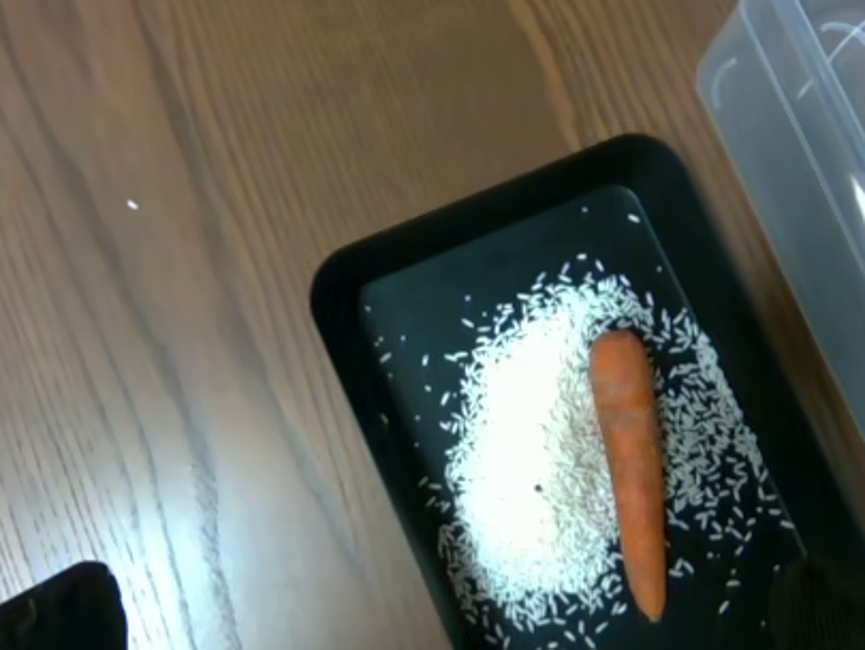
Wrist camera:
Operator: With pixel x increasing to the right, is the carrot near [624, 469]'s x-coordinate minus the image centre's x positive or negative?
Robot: Positive.
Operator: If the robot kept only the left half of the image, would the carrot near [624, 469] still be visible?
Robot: No.
